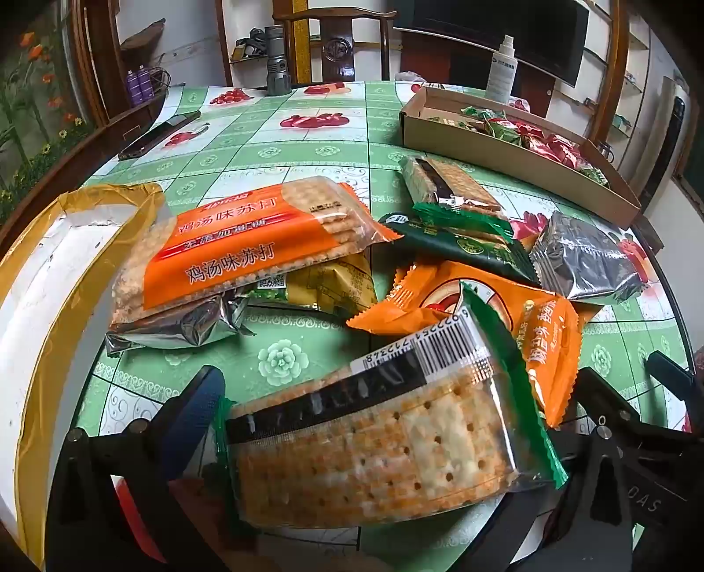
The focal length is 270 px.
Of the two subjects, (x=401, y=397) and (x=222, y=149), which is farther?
(x=222, y=149)

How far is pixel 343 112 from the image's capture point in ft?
1.04

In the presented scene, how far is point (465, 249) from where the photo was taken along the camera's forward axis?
122mm

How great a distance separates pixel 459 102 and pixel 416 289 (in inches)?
14.97

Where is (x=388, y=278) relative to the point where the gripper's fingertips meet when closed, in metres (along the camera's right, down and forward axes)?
(0.027, -0.040, 0.011)

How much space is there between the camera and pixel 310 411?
7.3cm

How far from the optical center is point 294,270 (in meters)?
0.10

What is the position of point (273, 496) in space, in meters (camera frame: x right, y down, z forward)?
(-0.019, 0.060, 0.060)

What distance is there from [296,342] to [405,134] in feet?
0.73

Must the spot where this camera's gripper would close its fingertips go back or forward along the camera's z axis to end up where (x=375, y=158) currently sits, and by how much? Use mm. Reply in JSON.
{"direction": "forward", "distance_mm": 95}

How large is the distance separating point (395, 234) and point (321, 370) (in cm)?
6.9

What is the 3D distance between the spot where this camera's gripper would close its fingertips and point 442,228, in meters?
0.09

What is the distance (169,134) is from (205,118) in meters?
0.07

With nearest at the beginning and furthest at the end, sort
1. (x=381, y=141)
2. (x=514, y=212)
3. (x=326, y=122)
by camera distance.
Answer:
(x=514, y=212) < (x=381, y=141) < (x=326, y=122)

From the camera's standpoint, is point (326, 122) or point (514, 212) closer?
point (514, 212)

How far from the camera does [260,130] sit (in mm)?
283

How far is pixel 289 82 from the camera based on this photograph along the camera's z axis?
0.40 meters

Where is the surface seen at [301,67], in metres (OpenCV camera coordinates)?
(-0.188, -1.114, 1.025)

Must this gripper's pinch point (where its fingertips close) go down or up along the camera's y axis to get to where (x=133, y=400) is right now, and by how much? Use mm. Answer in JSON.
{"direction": "down", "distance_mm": 22}

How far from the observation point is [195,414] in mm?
68

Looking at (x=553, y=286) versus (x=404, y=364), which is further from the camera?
(x=553, y=286)

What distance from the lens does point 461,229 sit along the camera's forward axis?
133mm

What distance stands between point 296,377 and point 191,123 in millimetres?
464

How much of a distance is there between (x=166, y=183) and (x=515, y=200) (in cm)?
33.5

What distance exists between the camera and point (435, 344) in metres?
0.07

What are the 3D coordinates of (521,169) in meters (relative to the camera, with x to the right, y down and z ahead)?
(0.180, -0.117, 0.203)

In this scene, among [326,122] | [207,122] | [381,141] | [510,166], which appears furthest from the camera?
[207,122]
